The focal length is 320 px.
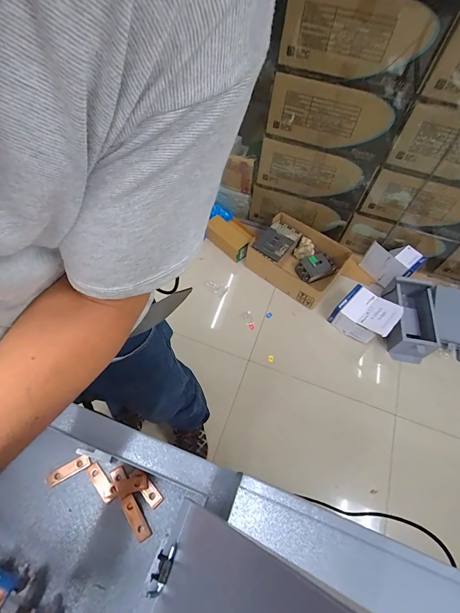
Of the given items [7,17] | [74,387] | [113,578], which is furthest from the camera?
[113,578]

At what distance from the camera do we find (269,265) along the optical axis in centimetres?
142.9

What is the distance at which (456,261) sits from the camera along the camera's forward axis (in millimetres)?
1483

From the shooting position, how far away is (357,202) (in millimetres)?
1374

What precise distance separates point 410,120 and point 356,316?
0.708 meters

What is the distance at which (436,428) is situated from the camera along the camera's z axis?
1.224 meters

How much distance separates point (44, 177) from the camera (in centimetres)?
15.5

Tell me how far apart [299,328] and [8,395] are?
1247 mm

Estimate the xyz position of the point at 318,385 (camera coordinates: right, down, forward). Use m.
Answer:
(0.358, 0.321, 1.296)

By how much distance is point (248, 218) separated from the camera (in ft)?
5.250

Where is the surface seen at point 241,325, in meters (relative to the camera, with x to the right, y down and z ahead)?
(0.050, 0.087, 1.433)

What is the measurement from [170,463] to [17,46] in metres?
0.367

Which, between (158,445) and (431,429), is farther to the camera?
(431,429)

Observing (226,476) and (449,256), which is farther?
(449,256)

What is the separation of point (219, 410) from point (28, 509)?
0.794 m

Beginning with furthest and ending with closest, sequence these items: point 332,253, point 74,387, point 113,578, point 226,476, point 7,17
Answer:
point 332,253 → point 113,578 → point 226,476 → point 74,387 → point 7,17

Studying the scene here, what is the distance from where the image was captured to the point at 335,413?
1.324 meters

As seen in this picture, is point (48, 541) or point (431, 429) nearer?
point (48, 541)

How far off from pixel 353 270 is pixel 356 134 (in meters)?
0.622

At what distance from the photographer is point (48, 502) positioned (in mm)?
459

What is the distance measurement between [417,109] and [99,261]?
124.8cm

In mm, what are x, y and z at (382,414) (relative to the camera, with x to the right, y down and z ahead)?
(582, 412, 1221)

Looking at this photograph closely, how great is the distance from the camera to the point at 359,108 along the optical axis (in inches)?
41.82
